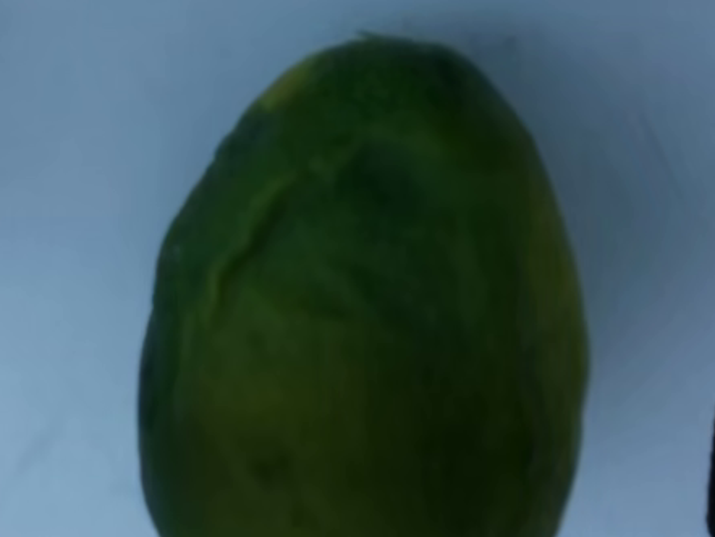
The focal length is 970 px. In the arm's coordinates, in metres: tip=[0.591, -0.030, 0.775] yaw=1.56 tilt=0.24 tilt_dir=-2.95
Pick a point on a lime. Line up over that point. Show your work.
Lime: pixel (364, 322)
Going straight down, the gripper lands at: (343, 447)
Offset right in the picture ~ 0.003 m
Offset up in the picture ~ 0.016 m
Picture right, in the arm's axes = (cos(yaw), sin(yaw)) = (cos(1.56), sin(1.56)) = (0.011, 1.000)
Picture up, in the arm's axes = (-sin(yaw), cos(yaw)) = (-1.000, 0.011)
Move = offset right * picture right + offset up * picture up = 0.003 * (0.011, 1.000) + 0.016 * (-1.000, 0.011) = (-0.016, 0.003) m
New position = tip + move = (0.591, -0.030) + (-0.016, 0.003) = (0.575, -0.027) m
Distance to move = sqrt((-0.016)**2 + 0.003**2) = 0.016 m
Lined up to begin with (within 0.02 m)? 0.016 < 0.02, so yes
